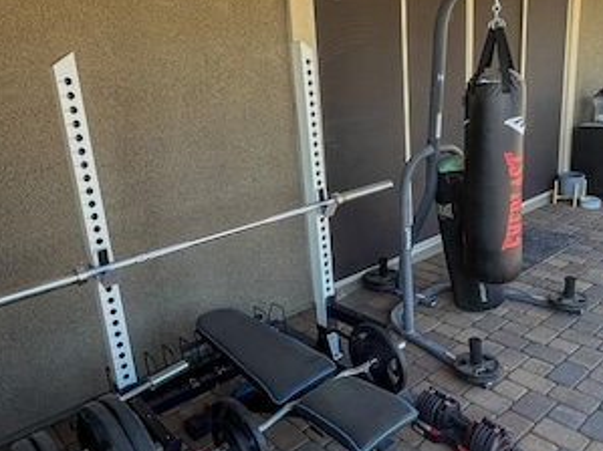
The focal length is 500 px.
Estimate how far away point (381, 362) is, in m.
2.338
